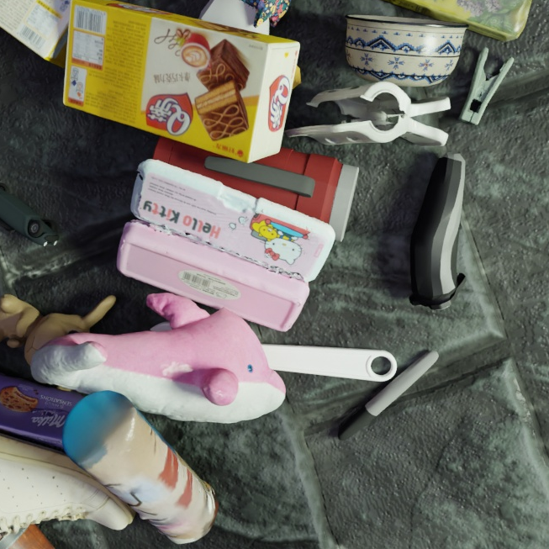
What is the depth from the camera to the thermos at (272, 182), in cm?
76.9
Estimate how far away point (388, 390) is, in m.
0.804
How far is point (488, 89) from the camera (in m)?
0.761
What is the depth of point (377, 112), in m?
0.701
